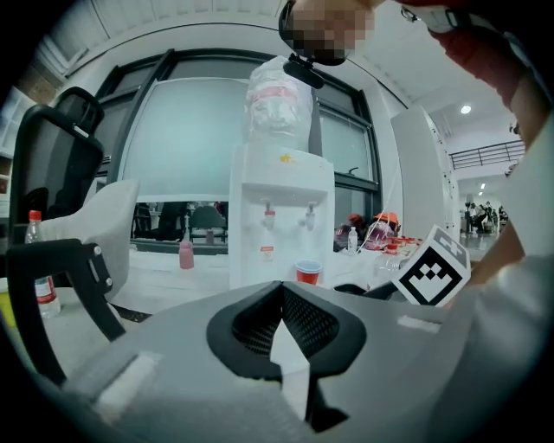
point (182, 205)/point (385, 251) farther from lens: point (182, 205)
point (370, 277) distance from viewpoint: 662 mm
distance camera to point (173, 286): 445 mm
